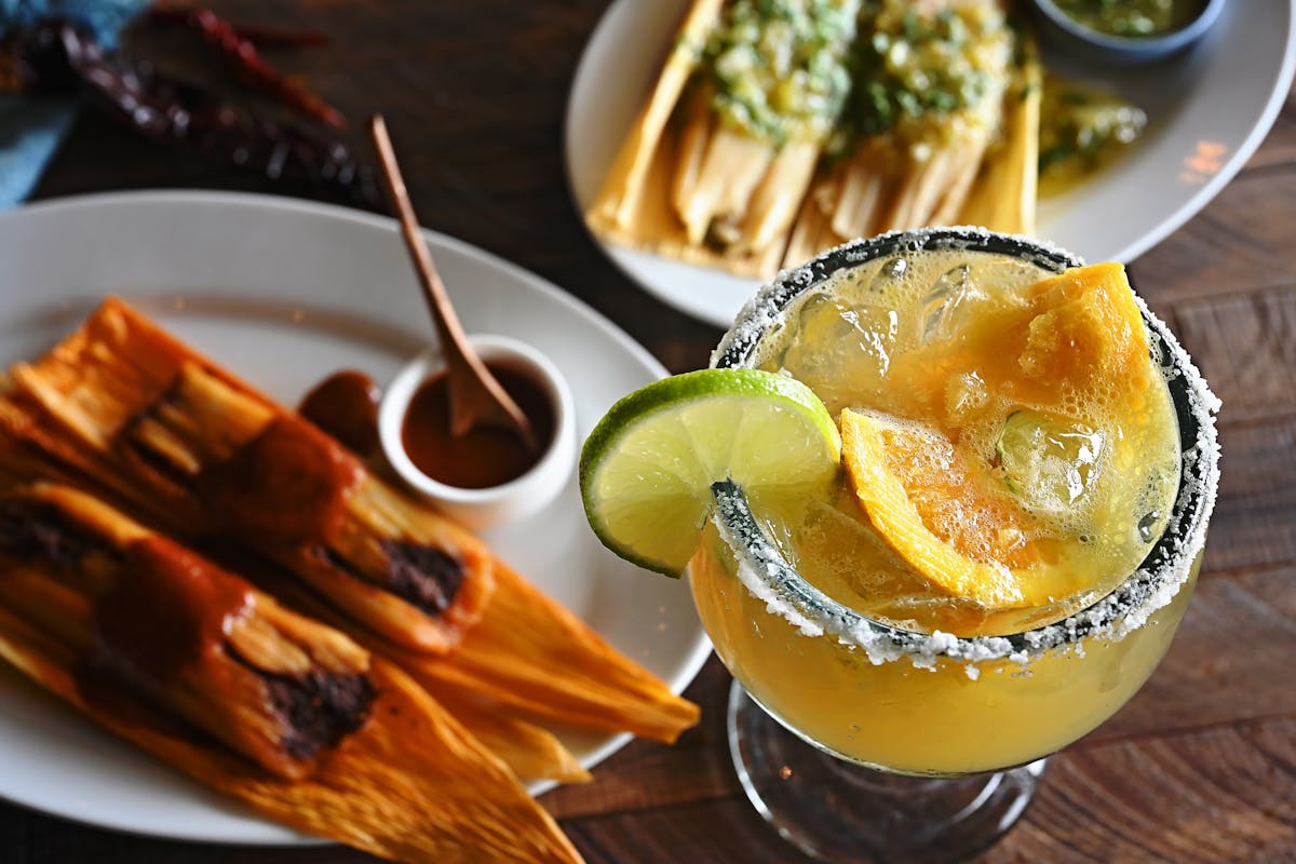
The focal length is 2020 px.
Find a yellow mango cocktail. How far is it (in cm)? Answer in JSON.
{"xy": [961, 505], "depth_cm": 45.7}
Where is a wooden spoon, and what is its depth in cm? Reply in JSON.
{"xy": [454, 342], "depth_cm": 62.9}
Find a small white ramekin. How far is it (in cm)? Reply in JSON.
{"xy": [490, 496], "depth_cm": 62.3}
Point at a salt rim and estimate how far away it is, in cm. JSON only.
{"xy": [937, 643], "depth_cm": 43.0}
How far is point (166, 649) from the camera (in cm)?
59.1
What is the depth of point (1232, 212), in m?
0.688
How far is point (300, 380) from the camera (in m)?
0.672
